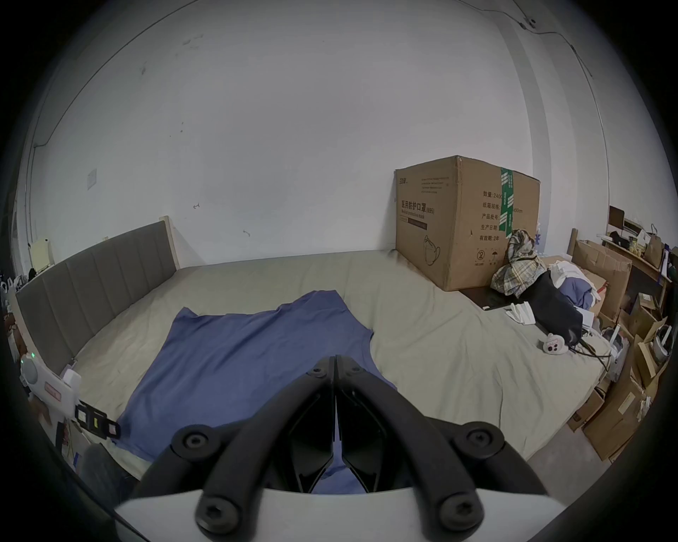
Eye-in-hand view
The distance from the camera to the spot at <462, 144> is 100.7 centimeters.
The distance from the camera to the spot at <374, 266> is 96.4 centimeters.
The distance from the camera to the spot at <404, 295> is 67.8 centimeters.
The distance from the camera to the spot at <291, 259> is 112.3 centimeters.
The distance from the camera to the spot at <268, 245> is 117.3 centimeters.
